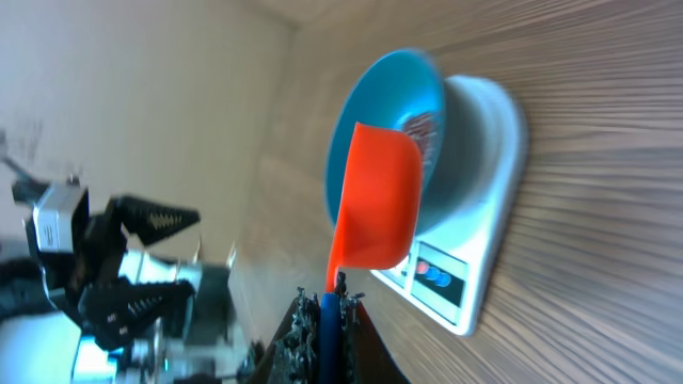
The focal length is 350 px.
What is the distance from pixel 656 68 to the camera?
216 mm

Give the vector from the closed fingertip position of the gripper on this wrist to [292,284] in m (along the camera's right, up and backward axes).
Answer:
(-0.085, -0.139, -0.545)

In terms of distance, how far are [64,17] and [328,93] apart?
64.3cm

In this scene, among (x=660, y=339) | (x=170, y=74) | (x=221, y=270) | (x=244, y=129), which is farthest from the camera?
(x=221, y=270)

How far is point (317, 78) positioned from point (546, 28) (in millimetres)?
539

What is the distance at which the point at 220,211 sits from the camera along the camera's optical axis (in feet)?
3.481

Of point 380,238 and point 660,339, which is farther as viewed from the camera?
point 660,339

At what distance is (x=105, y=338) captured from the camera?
0.926 ft

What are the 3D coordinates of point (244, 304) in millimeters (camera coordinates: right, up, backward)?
(-238, -289, -874)

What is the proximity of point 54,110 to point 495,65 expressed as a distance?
96.2 cm

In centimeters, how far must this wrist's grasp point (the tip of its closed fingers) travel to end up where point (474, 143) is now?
20.2

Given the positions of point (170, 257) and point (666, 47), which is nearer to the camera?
point (666, 47)

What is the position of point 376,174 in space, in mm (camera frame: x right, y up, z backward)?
(14, 6, -130)

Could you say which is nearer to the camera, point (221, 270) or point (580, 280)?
point (580, 280)

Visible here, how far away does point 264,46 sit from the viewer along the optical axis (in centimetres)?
97.9

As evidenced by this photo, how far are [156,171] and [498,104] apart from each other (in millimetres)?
923

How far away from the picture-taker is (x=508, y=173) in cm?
26.8

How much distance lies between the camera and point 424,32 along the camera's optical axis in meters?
0.445

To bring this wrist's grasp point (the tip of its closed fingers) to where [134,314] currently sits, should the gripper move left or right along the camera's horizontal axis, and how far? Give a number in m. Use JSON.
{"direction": "left", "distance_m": 0.176}

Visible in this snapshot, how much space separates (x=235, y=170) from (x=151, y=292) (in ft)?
2.566

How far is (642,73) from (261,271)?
75.3 centimetres

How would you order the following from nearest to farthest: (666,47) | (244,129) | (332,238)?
(666,47) < (332,238) < (244,129)

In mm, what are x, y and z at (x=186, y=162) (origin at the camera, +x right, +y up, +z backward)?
(-433, 79, -979)

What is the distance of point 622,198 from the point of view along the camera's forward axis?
0.708ft

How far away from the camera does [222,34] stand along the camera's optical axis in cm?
92.4

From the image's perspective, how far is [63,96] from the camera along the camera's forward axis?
817 mm

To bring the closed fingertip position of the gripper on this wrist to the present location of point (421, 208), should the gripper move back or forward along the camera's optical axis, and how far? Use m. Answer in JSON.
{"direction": "forward", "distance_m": 0.142}
